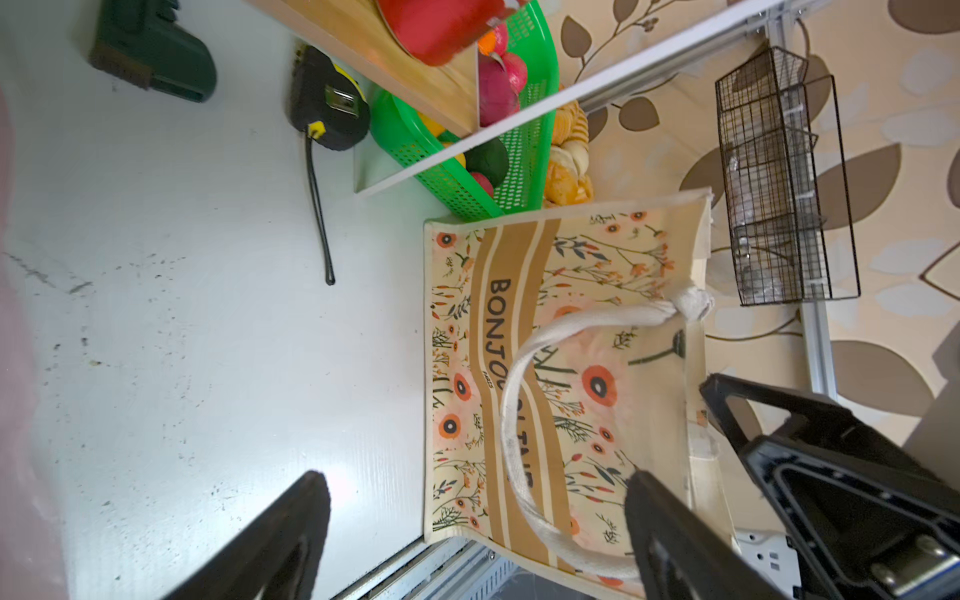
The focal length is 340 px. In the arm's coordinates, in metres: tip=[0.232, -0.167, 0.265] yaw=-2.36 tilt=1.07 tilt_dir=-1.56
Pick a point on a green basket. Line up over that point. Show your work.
Green basket: at (398, 130)
Going straight down, the gripper lands at: (204, 424)
Gap right in the picture ≈ 0.112 m
Gap up in the picture ≈ 0.268 m
Picture right, in the arm's axes = (cos(yaw), sin(yaw)) = (cos(-2.36), sin(-2.36)) = (-0.710, -0.704)
Picture up, in the arm's axes = (-sin(yaw), cos(yaw)) = (0.704, -0.710)
Move = gap right × picture right + gap up × picture up = 0.112 × (-0.710, -0.704) + 0.268 × (0.704, -0.710) = (0.109, -0.269) m
Goal = tip + move = (0.232, -0.167) + (0.109, -0.269) = (0.341, -0.436) m
Distance to move = √(0.109² + (-0.269)²) = 0.290 m
Lined up already (within 0.02 m)? 0.290 ≥ 0.02, so no
